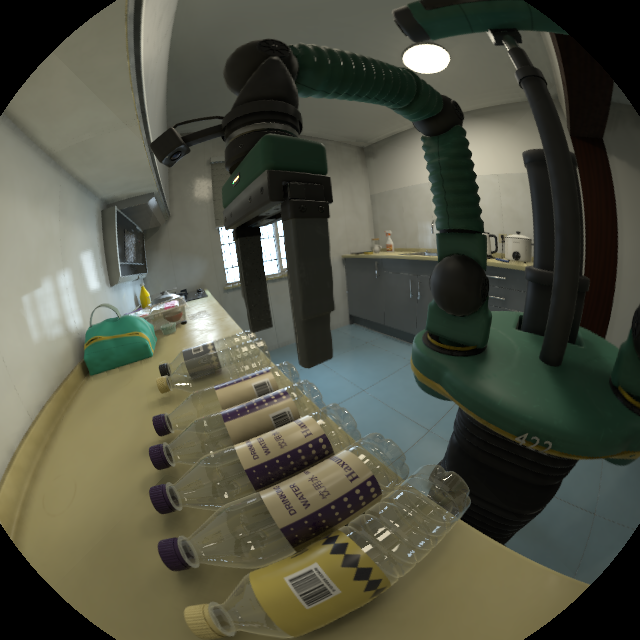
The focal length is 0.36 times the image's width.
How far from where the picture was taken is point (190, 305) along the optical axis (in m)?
1.242

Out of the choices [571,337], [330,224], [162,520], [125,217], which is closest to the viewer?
[162,520]

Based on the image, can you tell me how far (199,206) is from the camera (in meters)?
1.736

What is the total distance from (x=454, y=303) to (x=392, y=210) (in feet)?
8.784

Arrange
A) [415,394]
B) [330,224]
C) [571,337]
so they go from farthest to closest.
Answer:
[330,224], [415,394], [571,337]

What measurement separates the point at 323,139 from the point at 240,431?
3.058 metres

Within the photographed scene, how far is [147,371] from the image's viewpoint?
46.6 cm

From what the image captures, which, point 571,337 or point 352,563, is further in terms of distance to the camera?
point 571,337

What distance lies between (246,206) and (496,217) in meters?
2.331

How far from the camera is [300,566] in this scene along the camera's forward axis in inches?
3.20

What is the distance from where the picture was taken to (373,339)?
8.119 feet

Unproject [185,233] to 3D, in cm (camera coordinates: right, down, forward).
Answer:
(-122.7, -78.9, 173.3)

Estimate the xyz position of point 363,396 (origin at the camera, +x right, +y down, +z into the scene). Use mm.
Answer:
(314, 552, 1566)

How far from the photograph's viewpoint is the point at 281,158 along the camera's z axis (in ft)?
0.357

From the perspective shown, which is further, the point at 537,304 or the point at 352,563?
the point at 537,304

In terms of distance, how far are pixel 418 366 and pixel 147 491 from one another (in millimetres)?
460

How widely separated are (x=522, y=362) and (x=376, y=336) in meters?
2.298

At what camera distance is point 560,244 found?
0.618 feet

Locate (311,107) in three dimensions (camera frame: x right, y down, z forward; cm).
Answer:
(-7.9, -197.2, 147.0)

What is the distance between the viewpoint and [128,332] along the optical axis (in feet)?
1.719

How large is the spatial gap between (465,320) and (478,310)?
3.1 cm

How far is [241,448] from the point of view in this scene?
183 millimetres
